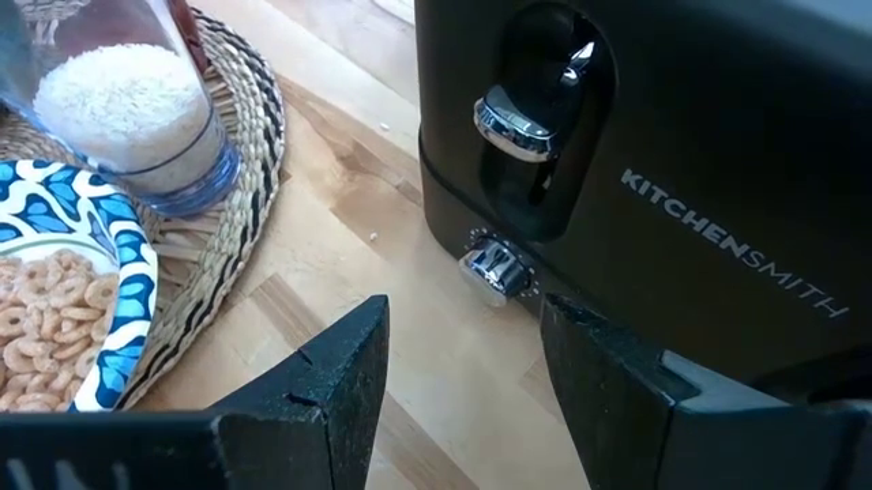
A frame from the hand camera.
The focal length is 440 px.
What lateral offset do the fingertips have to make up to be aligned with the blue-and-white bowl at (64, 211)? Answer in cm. 19.3 centimetres left.
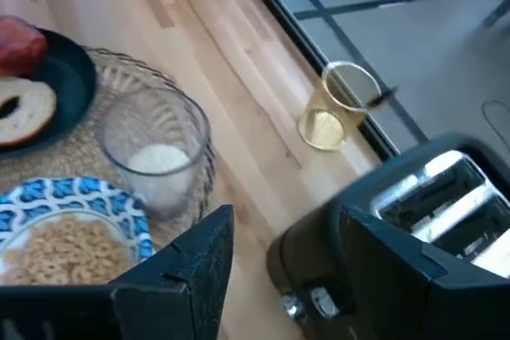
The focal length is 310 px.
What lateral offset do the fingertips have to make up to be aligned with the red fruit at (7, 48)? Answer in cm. 30.8 centimetres left.
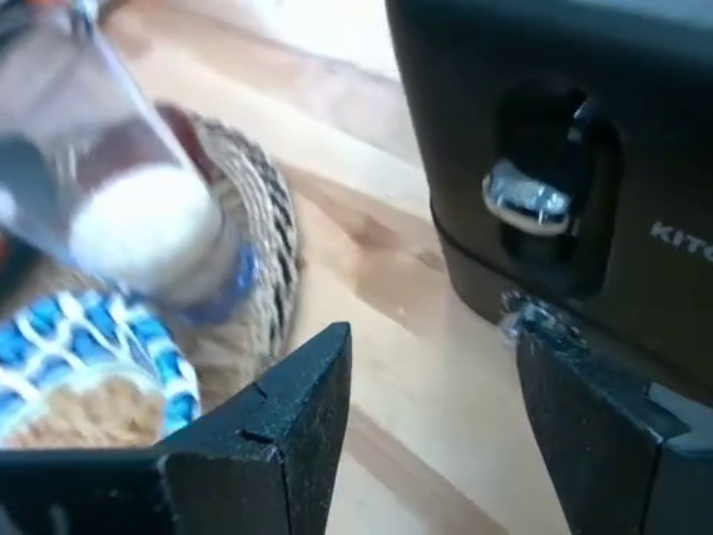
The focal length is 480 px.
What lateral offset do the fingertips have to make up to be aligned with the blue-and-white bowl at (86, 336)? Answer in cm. 17.3 centimetres left.
